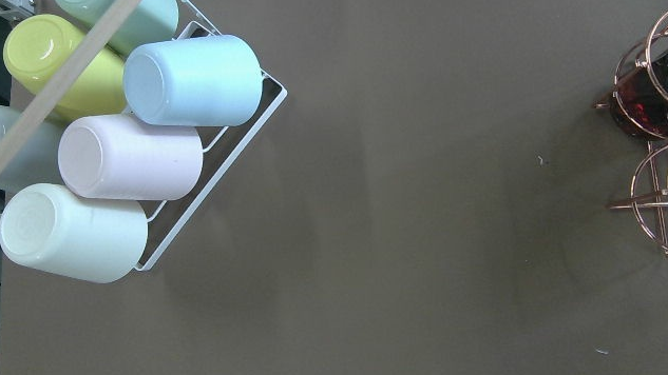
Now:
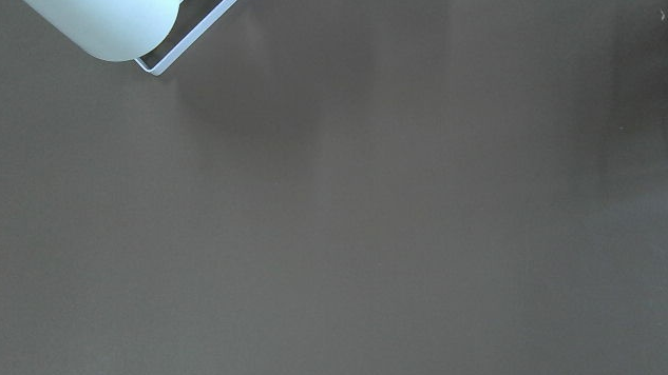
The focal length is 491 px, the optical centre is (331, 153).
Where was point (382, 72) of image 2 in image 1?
[322, 240]
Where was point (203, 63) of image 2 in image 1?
[182, 253]
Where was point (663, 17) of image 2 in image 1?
[541, 161]
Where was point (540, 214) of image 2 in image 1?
[471, 346]
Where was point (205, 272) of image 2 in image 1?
out of view
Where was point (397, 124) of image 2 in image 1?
[340, 283]
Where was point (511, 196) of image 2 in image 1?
[443, 333]
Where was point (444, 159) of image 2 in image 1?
[383, 308]
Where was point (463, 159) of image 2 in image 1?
[399, 306]
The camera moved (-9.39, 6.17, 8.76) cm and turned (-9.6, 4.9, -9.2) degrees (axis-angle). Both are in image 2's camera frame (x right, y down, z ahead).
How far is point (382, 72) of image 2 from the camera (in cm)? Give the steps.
In image 1: (322, 240)
Lens distortion: small
Corrected for the turn = (322, 240) rotated by (9.6, -4.9, 9.2) degrees = (273, 152)
Parallax in x = 273 − 382 = -109 px
Pixels from centre = 273 − 331 = -58 px
Depth = (focal length × move right − pixels from centre × move ahead) / parallax = (491 × (-9.39) − (-58) × 8.76) / (-109) = (-4610.49 − (-508.08)) / (-109) = -4102.41 / (-109) = 37.6 cm
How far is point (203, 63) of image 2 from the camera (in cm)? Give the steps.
In image 1: (182, 253)
Lens distortion: small
Corrected for the turn = (182, 253) rotated by (9.6, -4.9, 9.2) degrees = (130, 143)
Parallax in y = 143 − 63 = 80 px
Pixels from centre = 143 − 153 = -10 px
Depth = (focal length × move down − pixels from centre × move ahead) / parallax = (491 × 6.17 − (-10) × 8.76) / 80 = (3029.47 − (-87.6)) / 80 = 3117.07 / 80 = 39.0 cm
